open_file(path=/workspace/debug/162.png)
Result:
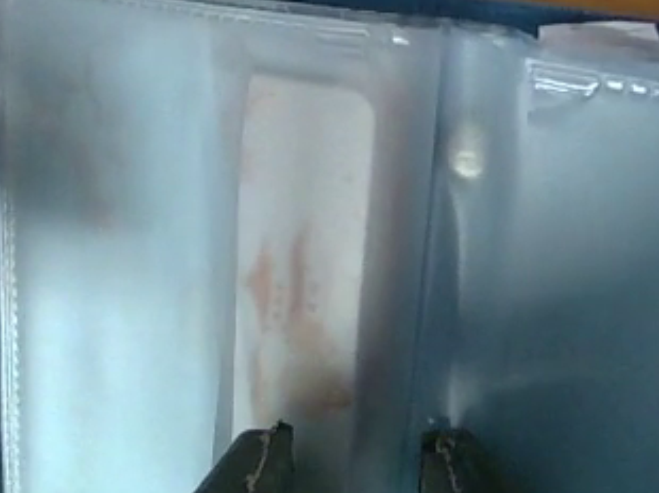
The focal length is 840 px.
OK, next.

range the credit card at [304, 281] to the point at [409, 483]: 0.03 m
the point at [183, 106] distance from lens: 0.10 m
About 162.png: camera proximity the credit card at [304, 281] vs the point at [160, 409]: the credit card at [304, 281]
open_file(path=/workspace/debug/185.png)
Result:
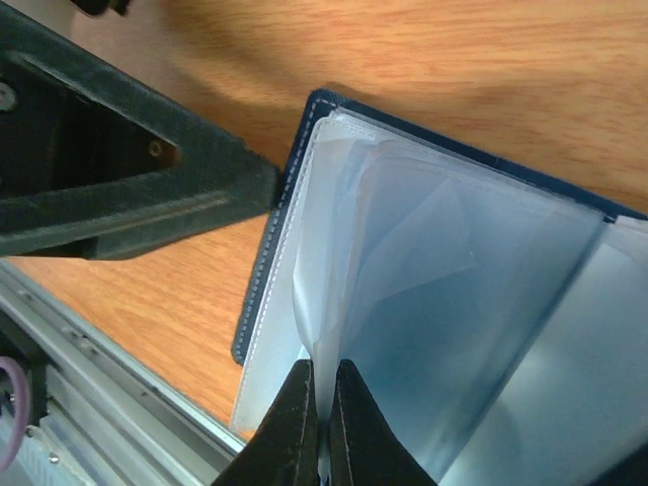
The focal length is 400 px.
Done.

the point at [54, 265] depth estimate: 0.26 m
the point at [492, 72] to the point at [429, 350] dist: 0.07 m
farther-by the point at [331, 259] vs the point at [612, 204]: 0.03 m
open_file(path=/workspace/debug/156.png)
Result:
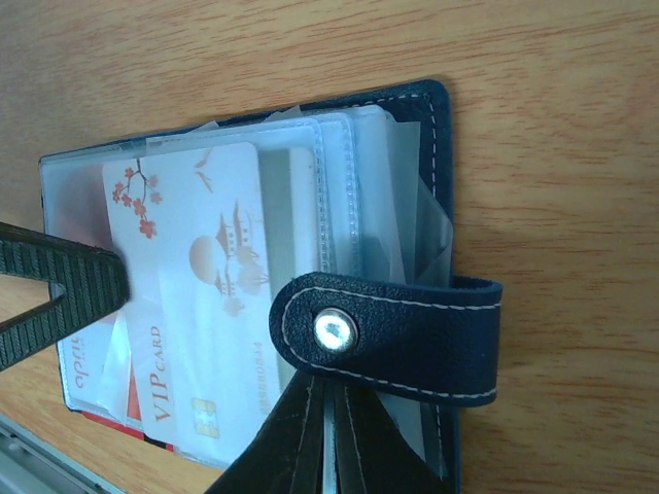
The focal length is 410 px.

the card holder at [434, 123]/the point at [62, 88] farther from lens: the point at [62, 88]
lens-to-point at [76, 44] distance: 0.14 m
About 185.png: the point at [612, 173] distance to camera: 0.08 m
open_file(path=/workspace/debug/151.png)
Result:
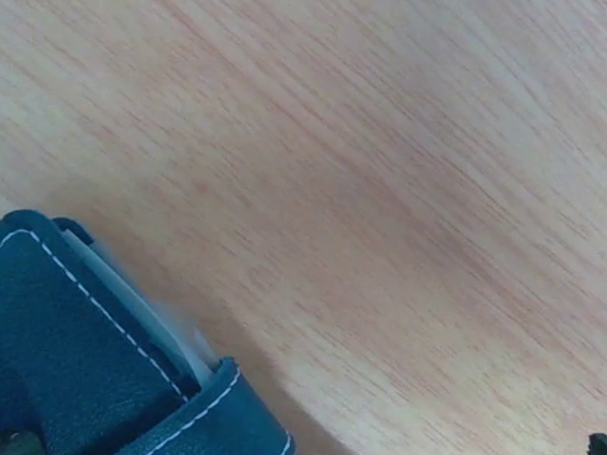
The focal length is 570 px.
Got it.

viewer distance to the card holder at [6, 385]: 0.09 m
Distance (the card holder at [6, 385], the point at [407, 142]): 0.09 m
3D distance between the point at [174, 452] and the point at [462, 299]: 0.07 m
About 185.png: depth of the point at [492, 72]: 0.09 m
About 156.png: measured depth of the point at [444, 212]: 0.08 m
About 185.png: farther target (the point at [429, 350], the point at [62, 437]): the point at [62, 437]
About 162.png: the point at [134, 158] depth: 0.11 m
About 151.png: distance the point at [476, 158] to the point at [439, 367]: 0.05 m
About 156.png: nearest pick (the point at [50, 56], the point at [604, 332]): the point at [604, 332]
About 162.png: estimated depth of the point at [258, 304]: 0.10 m
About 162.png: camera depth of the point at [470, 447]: 0.09 m
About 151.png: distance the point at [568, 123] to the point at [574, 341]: 0.05 m
